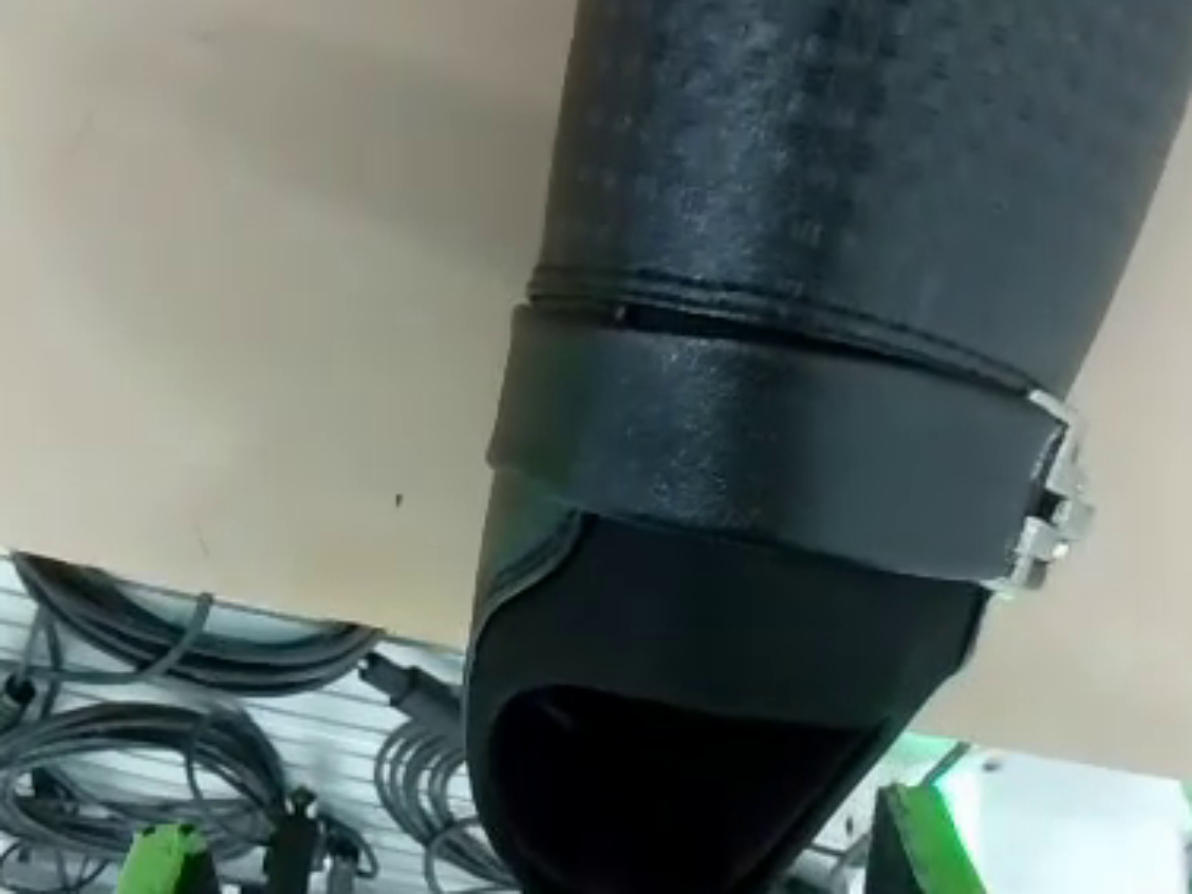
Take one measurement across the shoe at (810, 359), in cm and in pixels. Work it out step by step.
True size ≈ 6.4 cm
Endpoints: (523, 301), (1061, 410)
Size in pixels = sqrt((1061 - 523)^2 + (410 - 301)^2) = 549 px
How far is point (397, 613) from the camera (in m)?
0.29
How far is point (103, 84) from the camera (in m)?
0.18
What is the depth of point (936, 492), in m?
0.12
